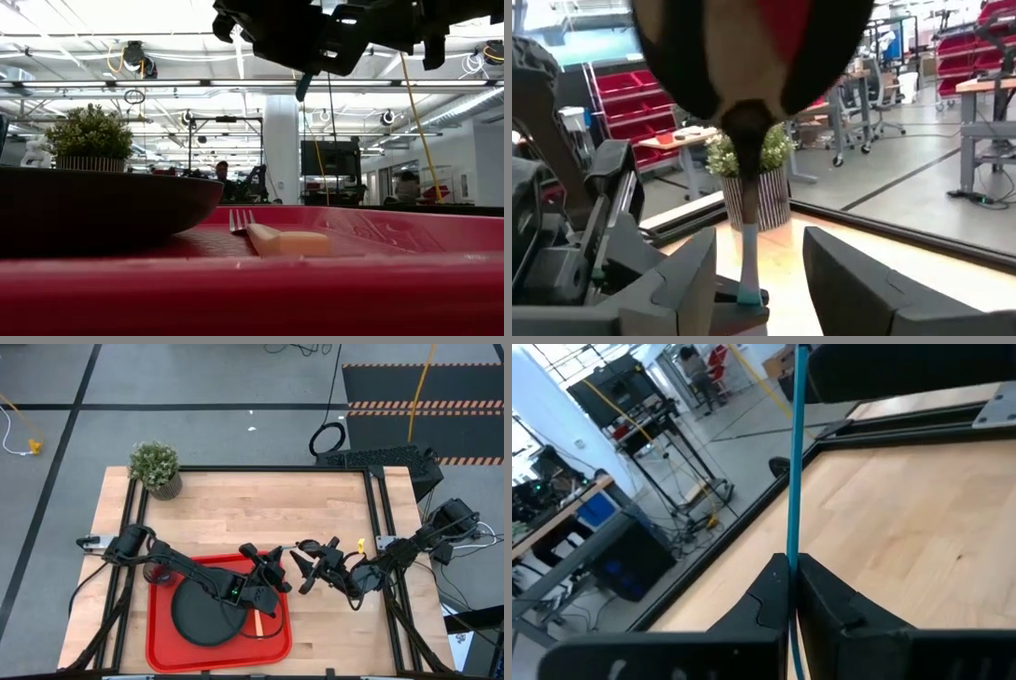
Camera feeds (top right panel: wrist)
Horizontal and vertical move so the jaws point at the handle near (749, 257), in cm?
left by 0.1 cm and down by 2.6 cm
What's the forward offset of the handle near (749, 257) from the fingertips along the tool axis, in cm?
2.8 cm
